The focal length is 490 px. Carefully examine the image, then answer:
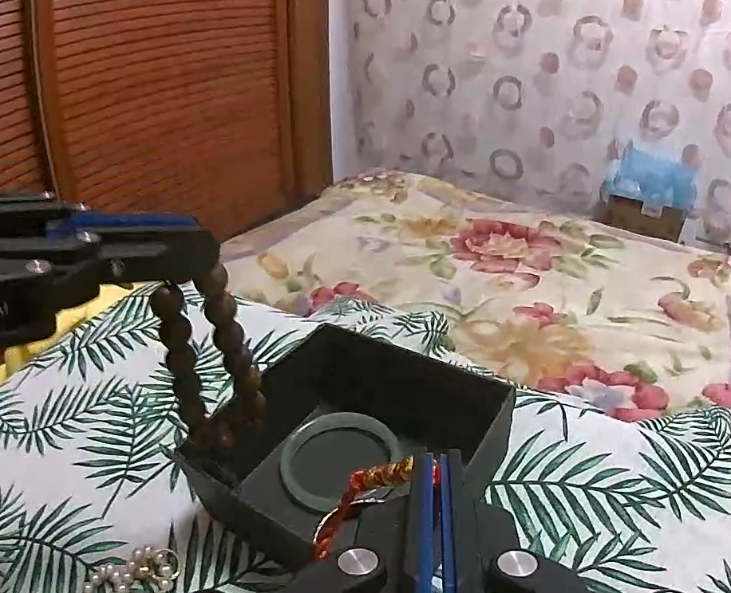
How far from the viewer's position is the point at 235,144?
1.217m

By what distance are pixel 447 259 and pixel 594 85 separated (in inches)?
47.30

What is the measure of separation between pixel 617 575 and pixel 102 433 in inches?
13.56

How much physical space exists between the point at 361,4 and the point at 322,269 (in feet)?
5.342

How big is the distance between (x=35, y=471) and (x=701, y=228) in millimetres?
2149

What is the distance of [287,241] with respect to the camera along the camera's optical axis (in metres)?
1.119

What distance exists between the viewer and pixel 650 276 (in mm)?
1020

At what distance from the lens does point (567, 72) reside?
1723 millimetres

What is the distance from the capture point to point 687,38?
1392 millimetres

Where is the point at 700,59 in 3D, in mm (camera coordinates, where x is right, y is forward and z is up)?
(1225, 1402, 963)

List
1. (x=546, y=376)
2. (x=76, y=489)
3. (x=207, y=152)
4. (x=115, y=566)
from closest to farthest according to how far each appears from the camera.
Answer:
(x=115, y=566)
(x=76, y=489)
(x=546, y=376)
(x=207, y=152)

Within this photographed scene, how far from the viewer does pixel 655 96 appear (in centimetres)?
157.9

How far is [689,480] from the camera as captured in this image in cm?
22.8

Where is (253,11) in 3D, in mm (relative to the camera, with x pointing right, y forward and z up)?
(-317, 1117, 750)

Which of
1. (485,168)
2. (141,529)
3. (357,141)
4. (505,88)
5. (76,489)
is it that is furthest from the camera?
(357,141)

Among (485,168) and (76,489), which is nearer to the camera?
(76,489)

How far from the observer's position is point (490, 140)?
2033 millimetres

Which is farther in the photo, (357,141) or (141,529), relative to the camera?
(357,141)

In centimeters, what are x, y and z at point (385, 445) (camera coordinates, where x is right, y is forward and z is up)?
(1.1, 28.2, -8.8)

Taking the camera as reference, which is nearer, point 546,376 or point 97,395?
point 97,395

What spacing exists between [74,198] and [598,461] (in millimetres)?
993

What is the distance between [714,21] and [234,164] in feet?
5.804

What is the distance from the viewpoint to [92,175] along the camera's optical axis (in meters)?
0.878
